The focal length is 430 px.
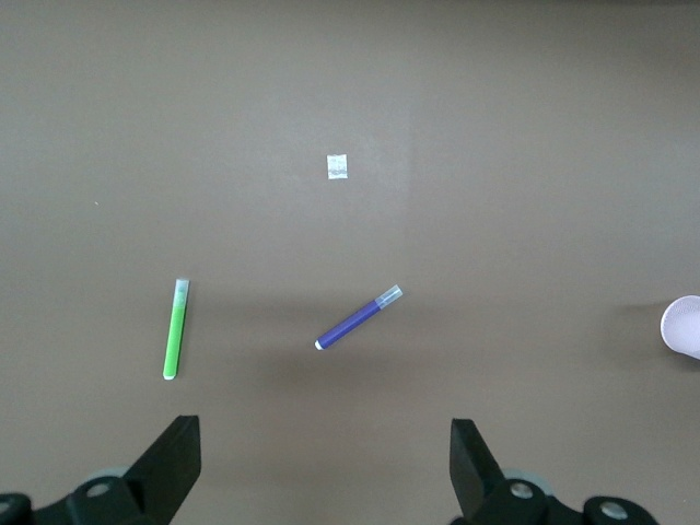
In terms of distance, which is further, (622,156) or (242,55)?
(622,156)

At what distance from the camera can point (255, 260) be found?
0.54 meters

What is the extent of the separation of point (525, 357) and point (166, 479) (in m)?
0.54

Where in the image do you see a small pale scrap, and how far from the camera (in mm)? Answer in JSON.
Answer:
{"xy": [337, 166], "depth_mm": 535}

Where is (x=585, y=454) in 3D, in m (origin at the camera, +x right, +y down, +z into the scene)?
(0.330, 0.266, 0.597)

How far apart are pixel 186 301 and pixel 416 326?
0.30m

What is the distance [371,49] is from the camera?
52.0 cm

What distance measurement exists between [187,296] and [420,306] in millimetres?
303

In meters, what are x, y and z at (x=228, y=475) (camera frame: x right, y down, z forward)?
(-0.172, 0.285, 0.576)

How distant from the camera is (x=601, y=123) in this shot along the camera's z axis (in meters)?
0.54

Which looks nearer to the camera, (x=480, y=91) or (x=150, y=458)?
(x=150, y=458)

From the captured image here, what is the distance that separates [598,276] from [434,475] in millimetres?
354

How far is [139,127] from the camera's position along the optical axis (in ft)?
1.70

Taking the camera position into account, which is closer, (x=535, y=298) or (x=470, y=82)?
(x=470, y=82)

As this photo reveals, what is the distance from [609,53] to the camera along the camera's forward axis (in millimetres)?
533

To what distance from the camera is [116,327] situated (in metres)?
0.55

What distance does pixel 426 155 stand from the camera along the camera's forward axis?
21.18 inches

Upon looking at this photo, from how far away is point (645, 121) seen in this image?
1.787ft
